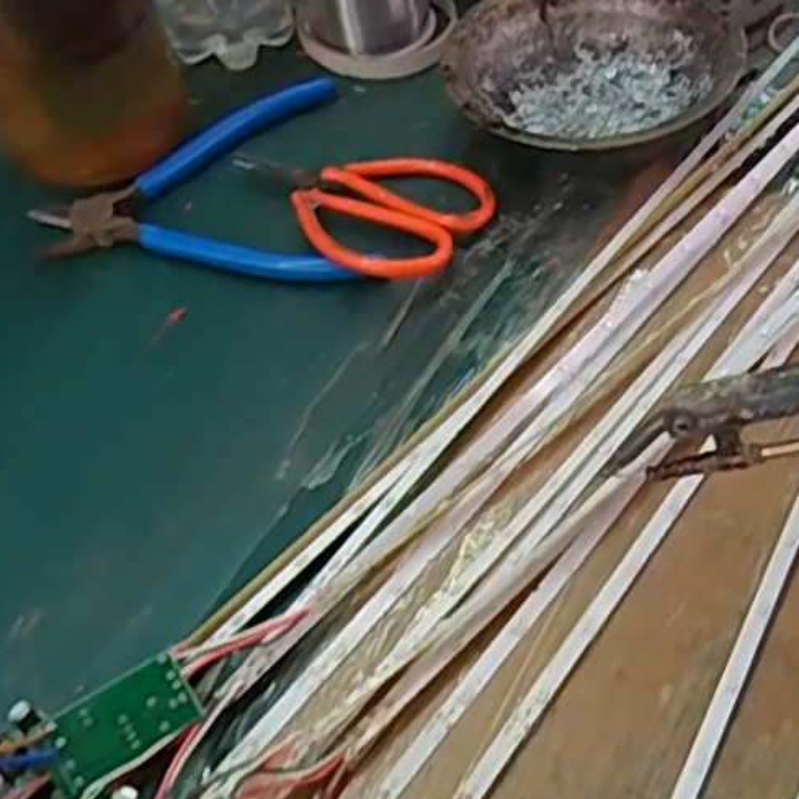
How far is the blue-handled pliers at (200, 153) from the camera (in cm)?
41.4
